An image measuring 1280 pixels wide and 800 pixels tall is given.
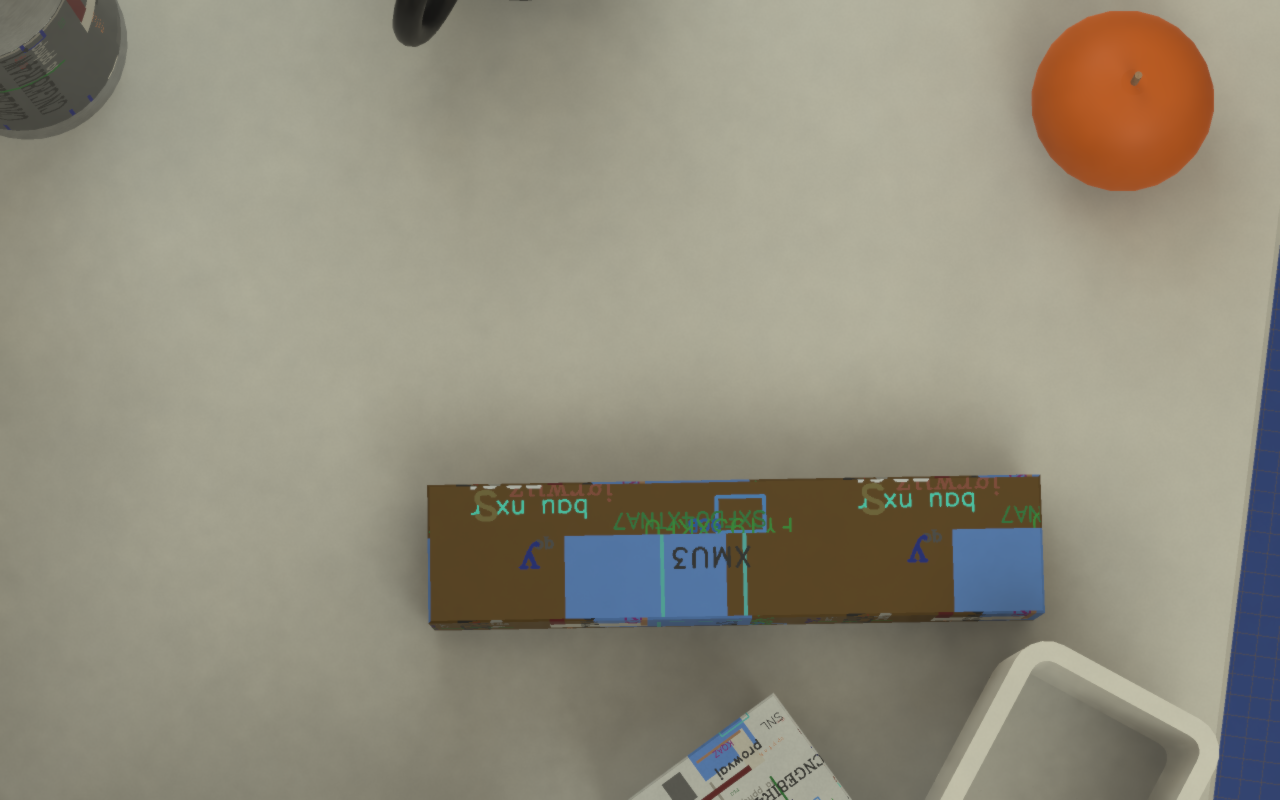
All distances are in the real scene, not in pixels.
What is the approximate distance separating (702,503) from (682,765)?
0.09m

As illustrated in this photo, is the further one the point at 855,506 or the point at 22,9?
the point at 855,506

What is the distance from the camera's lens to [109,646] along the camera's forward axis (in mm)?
1163

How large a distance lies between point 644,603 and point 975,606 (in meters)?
0.11

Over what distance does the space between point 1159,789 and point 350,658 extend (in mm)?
276

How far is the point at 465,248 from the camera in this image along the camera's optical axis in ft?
3.88

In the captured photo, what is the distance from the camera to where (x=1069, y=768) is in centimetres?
115.4

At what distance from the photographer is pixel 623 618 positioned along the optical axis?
1.13m

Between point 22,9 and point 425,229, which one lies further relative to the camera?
point 425,229

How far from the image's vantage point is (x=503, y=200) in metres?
1.18

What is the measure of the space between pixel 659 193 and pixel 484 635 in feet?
0.54

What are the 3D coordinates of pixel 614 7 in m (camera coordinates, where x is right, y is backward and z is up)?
(-0.009, -1.193, 0.137)

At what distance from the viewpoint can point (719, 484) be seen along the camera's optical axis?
113.3cm

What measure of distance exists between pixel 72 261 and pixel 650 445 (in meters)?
0.21

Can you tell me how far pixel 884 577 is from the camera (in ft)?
3.70

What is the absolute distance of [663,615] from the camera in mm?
1127

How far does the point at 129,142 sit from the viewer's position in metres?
1.19

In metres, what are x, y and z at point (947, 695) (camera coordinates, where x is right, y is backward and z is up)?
(0.105, -1.160, -0.101)

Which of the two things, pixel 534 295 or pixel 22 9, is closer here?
pixel 22 9

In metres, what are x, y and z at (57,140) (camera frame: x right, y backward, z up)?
(-0.203, -1.187, 0.090)

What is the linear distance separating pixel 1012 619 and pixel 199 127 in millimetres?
329
